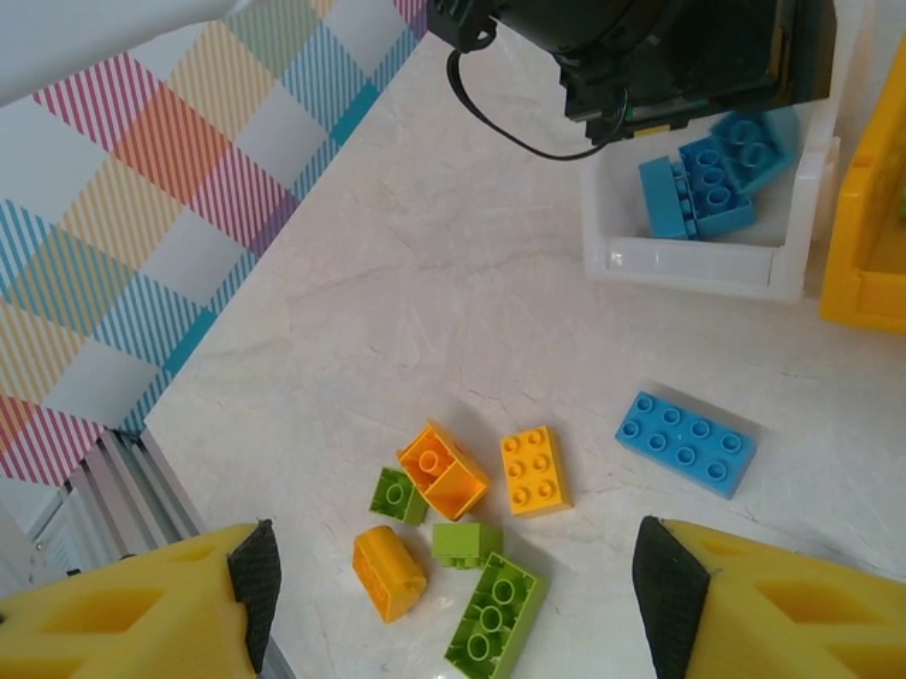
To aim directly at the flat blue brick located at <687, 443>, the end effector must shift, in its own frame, down.
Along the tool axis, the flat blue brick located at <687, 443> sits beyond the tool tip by 171 mm.
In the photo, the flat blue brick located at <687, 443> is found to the right of the gripper.
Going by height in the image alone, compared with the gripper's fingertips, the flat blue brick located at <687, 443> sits higher.
